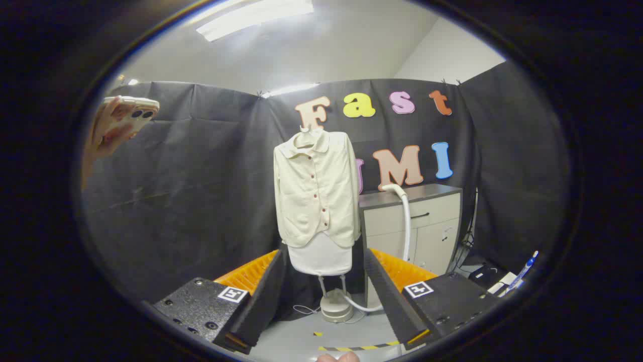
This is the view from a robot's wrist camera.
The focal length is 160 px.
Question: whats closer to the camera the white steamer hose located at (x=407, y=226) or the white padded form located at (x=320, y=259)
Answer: the white steamer hose

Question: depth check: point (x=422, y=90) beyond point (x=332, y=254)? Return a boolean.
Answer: true

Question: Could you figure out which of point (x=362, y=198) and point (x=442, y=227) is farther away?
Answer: point (x=362, y=198)

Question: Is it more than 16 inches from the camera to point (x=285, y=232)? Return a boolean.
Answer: true

